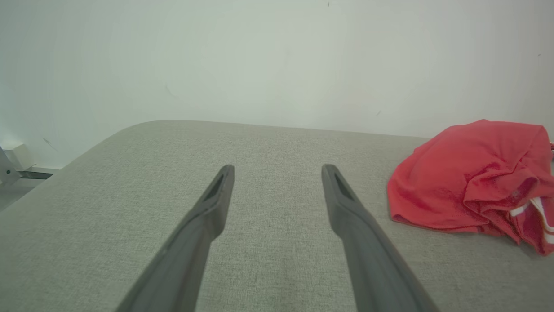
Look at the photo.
Could you estimate how far the point at (369, 98) is from the camera?
23.3 inches
Which one is more distant from the lens: the point at (79, 160) or the point at (281, 113)?
the point at (281, 113)
please estimate depth for the point at (459, 107)
23.4 inches
Could you estimate how far the point at (105, 195) is from the camera?
10.0 inches
What's the camera's distance to the point at (248, 23)?
20.6 inches
Say the depth of the point at (478, 11).
19.3 inches
